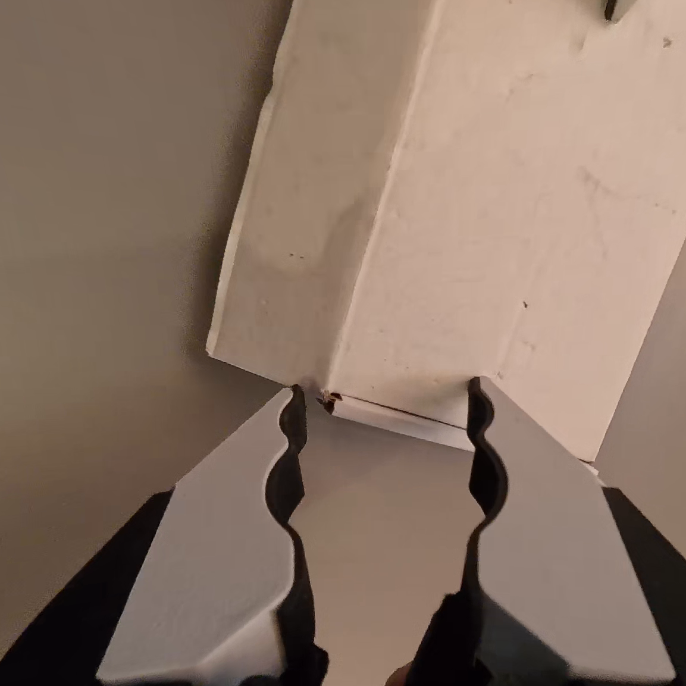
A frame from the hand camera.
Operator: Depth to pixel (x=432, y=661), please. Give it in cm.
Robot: About 6.8 cm.
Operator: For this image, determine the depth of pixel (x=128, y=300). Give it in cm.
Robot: Depth: 17.4 cm.
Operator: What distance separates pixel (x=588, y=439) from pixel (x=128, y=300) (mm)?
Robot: roughly 167 mm
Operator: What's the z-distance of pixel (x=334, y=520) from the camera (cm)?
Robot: Depth: 19.8 cm.
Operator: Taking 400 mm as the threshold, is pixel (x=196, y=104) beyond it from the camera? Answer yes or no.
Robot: no
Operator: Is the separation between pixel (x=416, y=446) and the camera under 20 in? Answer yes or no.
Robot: yes
